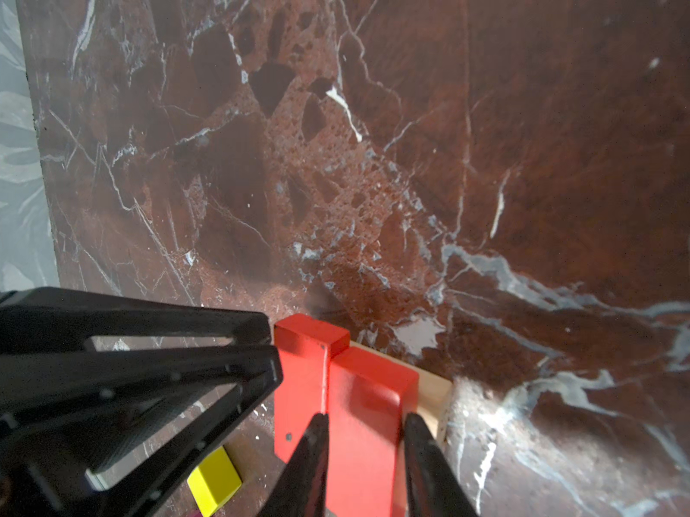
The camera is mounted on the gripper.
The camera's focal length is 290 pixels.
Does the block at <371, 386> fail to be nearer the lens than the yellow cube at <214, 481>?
no

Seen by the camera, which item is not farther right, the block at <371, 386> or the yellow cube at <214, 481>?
the yellow cube

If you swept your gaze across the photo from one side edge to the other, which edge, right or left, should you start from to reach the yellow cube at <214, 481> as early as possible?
left

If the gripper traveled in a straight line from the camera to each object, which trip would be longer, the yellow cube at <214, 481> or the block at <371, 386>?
the yellow cube

